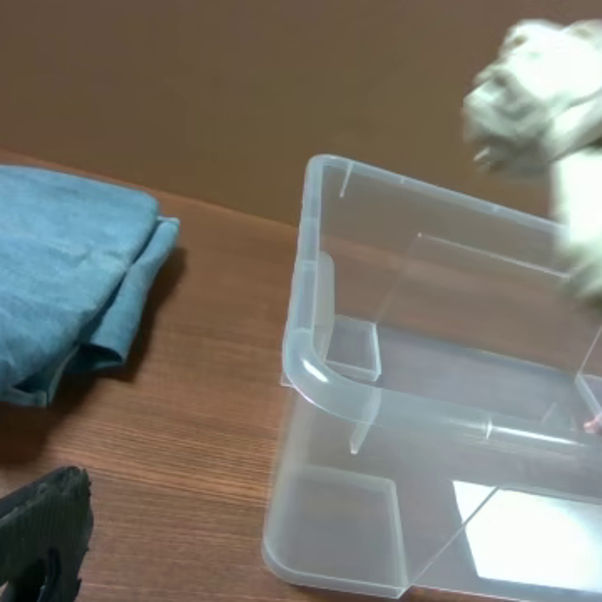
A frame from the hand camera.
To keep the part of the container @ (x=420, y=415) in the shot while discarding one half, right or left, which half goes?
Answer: left
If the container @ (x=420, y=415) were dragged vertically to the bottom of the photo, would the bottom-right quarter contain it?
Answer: yes
